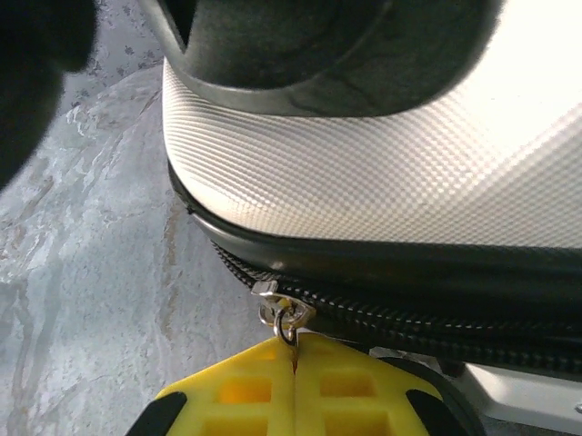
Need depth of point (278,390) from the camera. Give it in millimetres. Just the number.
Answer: 65
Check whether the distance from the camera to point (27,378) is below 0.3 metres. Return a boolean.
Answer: True
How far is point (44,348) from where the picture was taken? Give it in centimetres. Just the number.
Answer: 23.5
